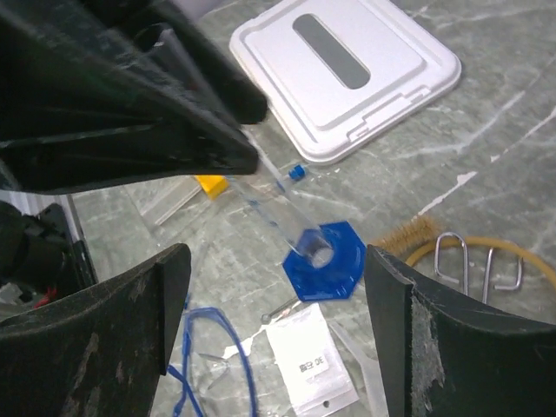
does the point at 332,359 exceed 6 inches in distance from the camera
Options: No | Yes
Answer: Yes
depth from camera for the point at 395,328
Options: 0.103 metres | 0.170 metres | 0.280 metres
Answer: 0.103 metres
